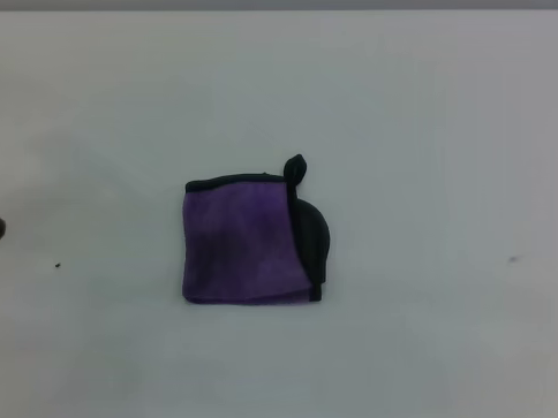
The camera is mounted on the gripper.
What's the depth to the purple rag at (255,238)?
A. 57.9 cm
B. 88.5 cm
A
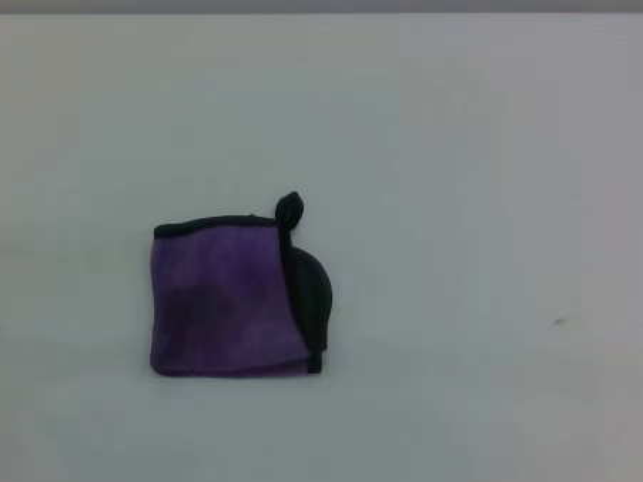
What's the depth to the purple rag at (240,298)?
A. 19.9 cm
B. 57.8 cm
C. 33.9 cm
B
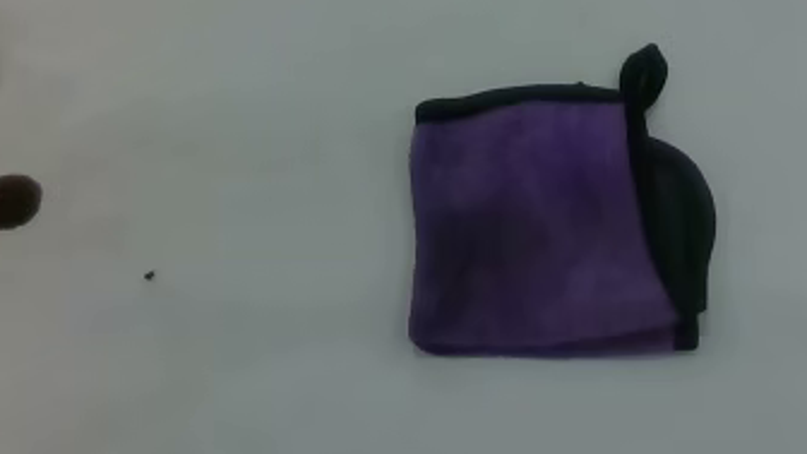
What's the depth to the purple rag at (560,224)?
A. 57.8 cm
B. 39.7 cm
A
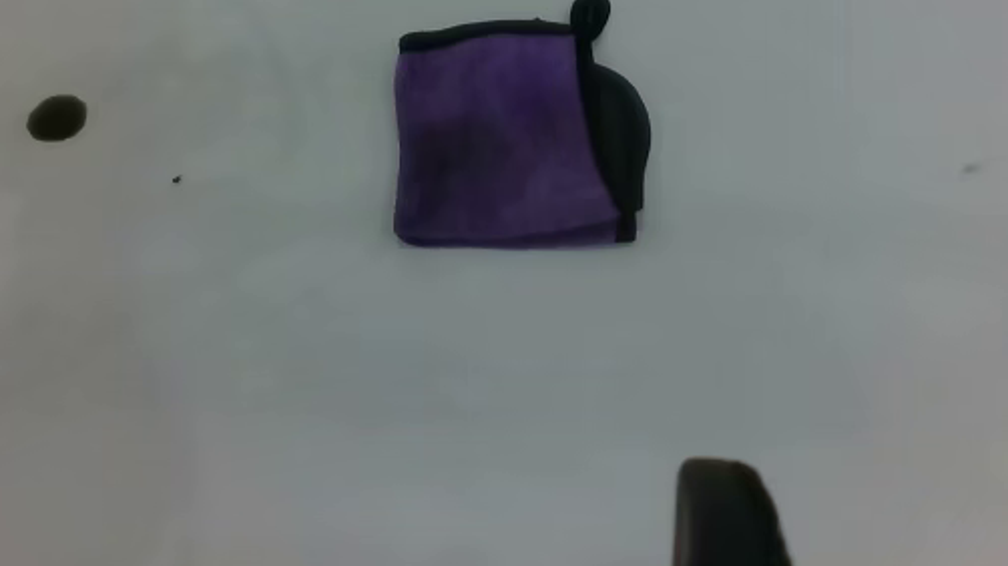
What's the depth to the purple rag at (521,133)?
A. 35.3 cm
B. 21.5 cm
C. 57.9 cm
C
